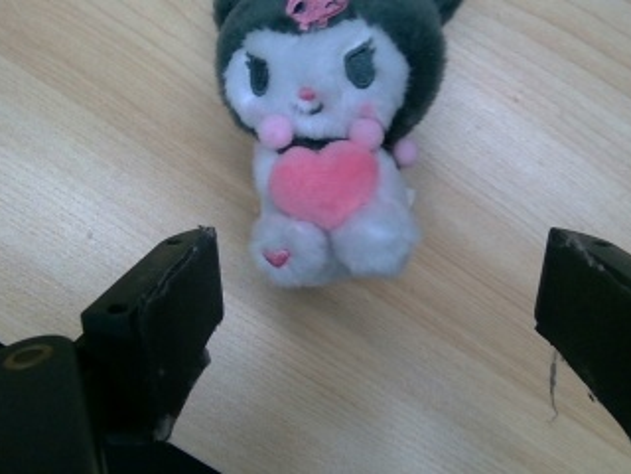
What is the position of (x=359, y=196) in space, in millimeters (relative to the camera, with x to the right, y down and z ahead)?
(13, -11, 119)

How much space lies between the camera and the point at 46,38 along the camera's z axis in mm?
168

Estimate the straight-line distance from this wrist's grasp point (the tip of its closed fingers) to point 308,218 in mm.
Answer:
24

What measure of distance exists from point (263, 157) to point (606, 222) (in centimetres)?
14.4

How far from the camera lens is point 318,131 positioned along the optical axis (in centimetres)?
12.7

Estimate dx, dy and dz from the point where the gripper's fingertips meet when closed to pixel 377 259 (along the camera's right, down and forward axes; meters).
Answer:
(0.001, 0.000, 0.007)

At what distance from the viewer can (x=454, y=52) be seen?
0.552ft

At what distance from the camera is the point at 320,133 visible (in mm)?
127

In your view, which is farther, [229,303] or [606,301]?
[229,303]

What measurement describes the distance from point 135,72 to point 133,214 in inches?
2.14

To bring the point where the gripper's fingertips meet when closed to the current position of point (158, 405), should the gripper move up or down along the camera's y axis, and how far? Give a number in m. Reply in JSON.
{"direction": "down", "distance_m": 0.021}

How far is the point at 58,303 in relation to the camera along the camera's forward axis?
0.556 ft

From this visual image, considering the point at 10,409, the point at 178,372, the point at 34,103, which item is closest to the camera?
the point at 10,409

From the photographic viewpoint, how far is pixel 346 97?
0.122 meters

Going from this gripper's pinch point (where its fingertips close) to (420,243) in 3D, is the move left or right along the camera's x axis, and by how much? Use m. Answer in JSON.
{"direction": "right", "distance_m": 0.026}

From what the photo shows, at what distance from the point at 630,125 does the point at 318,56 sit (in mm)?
139

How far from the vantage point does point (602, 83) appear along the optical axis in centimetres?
16.8

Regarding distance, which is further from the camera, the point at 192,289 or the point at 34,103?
the point at 34,103

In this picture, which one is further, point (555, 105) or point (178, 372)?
point (555, 105)

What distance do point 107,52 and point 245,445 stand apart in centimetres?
16.1

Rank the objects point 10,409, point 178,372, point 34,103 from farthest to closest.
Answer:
point 34,103, point 178,372, point 10,409

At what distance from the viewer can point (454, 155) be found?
169mm

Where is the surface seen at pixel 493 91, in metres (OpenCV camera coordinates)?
(0.072, -0.059, 0.168)

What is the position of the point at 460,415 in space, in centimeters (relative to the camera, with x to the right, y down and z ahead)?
(6.0, 7.3, 17.2)

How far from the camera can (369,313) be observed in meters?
0.170

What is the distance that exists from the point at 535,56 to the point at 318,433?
0.176 metres

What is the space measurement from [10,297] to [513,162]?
203mm
